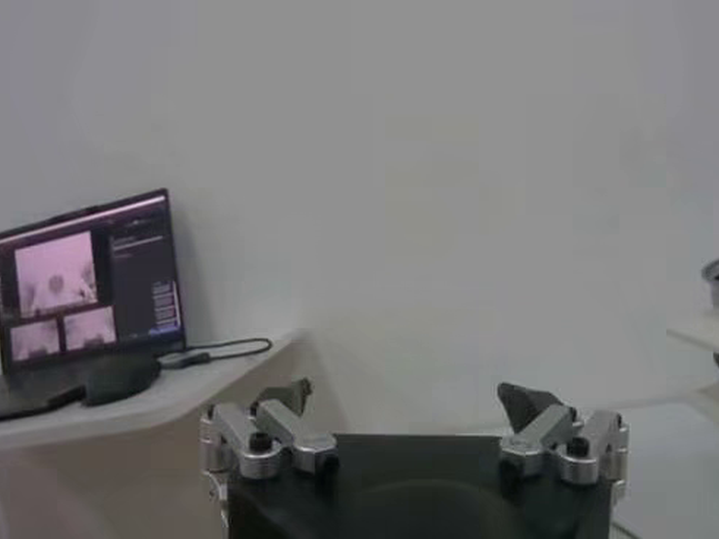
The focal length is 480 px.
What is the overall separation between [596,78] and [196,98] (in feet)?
1.971

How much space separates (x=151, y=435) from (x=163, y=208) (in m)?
0.385

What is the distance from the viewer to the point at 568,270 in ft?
2.144

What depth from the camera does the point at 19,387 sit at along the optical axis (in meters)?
0.685

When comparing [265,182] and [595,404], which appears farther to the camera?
[265,182]

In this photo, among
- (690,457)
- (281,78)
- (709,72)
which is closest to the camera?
(690,457)

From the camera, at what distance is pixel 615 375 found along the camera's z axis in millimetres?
647

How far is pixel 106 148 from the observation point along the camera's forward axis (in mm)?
838

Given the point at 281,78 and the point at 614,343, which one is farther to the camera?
the point at 281,78

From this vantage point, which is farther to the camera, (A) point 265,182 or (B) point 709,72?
(A) point 265,182

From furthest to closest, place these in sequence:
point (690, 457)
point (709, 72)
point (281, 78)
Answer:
point (281, 78), point (709, 72), point (690, 457)

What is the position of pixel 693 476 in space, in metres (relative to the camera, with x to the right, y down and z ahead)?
(0.339, 0.210, 0.464)

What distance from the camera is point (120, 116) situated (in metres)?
0.826

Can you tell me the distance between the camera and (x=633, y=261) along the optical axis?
631 millimetres

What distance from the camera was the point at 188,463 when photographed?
824mm

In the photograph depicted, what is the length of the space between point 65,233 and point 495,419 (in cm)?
76.9

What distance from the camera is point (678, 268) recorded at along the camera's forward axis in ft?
2.020

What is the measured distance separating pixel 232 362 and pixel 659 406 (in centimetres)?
55.9

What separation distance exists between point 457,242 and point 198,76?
0.490 meters

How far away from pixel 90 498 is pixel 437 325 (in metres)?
0.700

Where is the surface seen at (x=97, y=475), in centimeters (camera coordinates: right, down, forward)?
(-46.3, 36.4, 87.2)

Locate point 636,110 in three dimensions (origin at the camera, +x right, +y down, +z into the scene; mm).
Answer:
(368, -211, 616)

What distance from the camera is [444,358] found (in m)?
0.709
